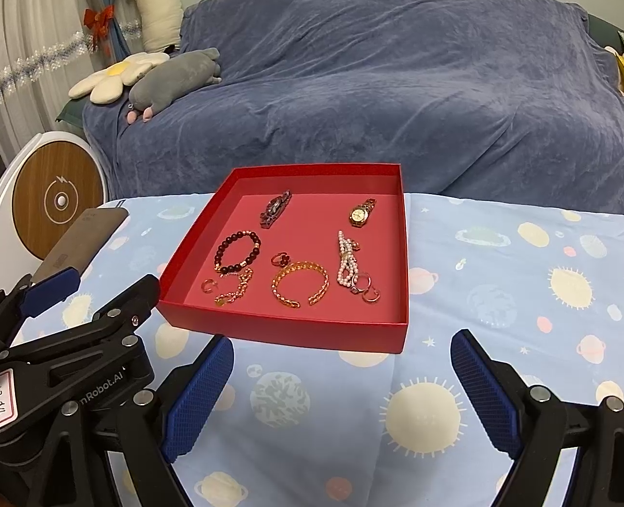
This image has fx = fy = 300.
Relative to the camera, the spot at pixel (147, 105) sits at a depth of 92.6 centimetres.
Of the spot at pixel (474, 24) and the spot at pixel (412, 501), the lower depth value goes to the spot at pixel (412, 501).
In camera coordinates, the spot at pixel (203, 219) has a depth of 35.3 centimetres.
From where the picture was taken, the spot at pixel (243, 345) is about 26.8 centimetres away.
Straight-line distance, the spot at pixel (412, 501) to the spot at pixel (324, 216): 33.1 centimetres.
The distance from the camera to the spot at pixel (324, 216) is 38.4 centimetres.
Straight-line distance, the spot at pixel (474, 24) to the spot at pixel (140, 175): 142.9 centimetres.
